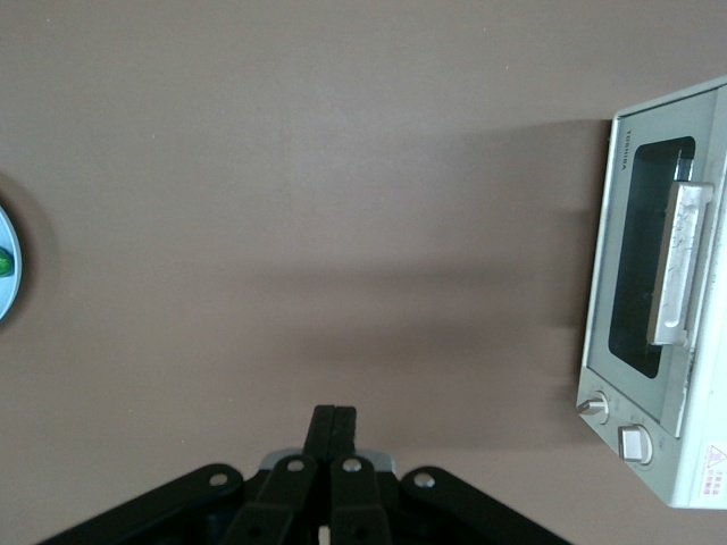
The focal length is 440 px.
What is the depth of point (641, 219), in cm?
43.4
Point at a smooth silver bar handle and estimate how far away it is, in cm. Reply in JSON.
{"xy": [690, 198], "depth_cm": 34.2}
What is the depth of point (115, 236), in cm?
53.0
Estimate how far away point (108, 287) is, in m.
0.541
